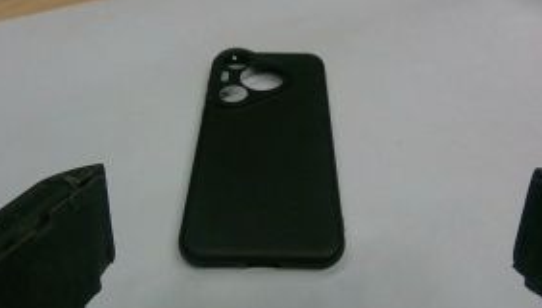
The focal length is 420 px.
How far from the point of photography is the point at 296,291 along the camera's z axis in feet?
0.608

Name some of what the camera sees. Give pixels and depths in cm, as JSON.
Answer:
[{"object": "black phone case", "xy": [268, 160], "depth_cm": 22.7}]

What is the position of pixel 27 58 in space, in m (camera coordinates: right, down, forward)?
(-0.178, -0.070, 0.309)

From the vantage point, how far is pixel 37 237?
0.218ft

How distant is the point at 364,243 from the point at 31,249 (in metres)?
0.163

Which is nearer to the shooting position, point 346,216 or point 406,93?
point 346,216

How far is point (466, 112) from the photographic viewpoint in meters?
0.269

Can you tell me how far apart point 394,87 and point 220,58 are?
0.122m

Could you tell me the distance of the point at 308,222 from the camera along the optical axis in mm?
200

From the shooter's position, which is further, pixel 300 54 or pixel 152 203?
pixel 300 54

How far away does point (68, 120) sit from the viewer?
262mm

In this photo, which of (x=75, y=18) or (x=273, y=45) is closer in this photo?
(x=273, y=45)

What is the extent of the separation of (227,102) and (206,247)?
10.0 centimetres

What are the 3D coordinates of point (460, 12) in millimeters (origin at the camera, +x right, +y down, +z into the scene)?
(162, -121, 357)

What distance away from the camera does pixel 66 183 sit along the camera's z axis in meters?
0.080

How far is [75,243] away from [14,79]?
0.266 meters

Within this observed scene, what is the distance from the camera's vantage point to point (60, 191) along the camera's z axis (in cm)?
7.7

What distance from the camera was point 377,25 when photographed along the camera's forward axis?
34.2 cm
